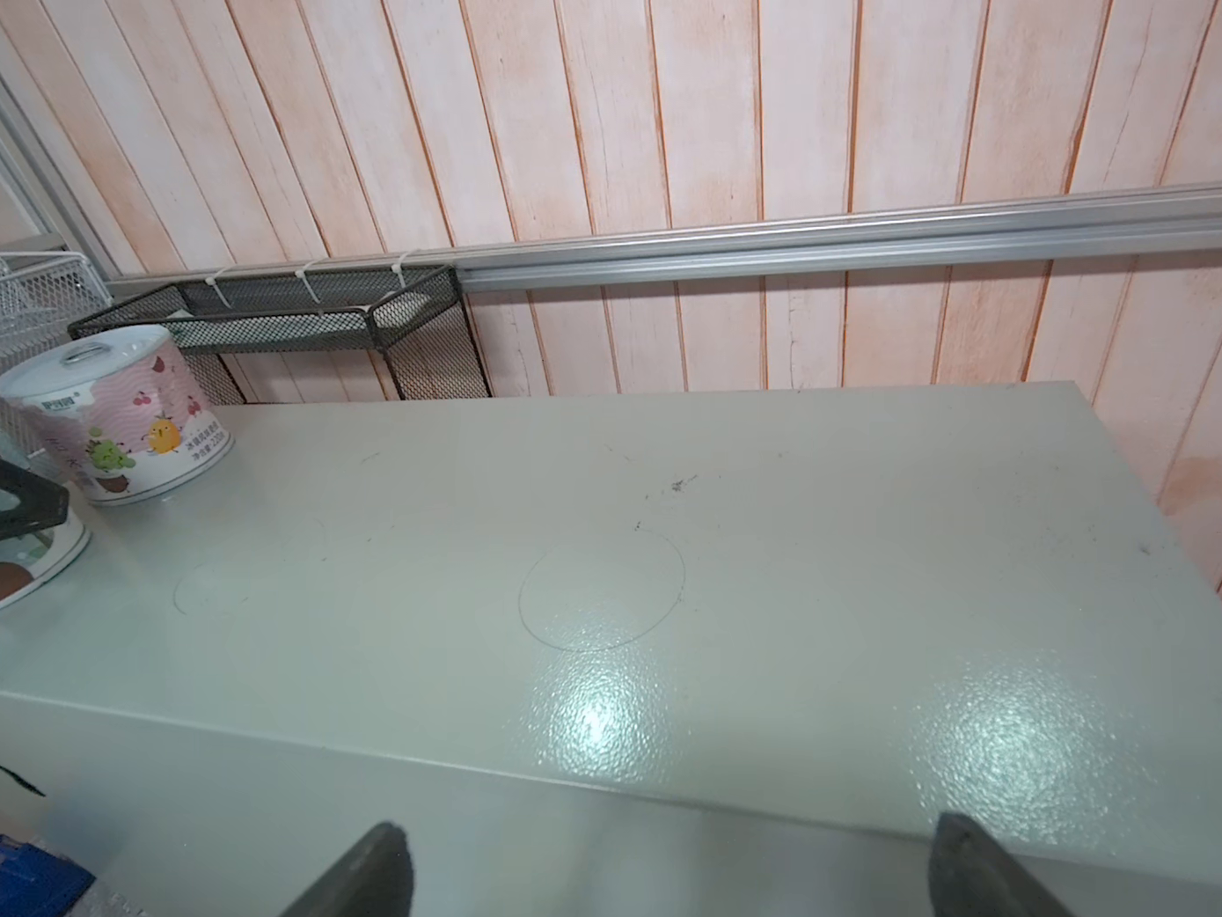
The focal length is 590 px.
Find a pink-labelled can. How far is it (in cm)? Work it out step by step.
Position in the image: (111, 398)
Opposite edges: (69, 343), (160, 492)
Apparent size = √((160 - 69)² + (492 - 343)²) = 175 px
True size ≈ 9.0 cm
Distance from the camera = focal length · true size / apparent size = 590 · 9.0 / 175 = 30.3 cm
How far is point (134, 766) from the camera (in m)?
0.221
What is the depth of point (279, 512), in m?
0.278
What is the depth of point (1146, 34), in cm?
34.7
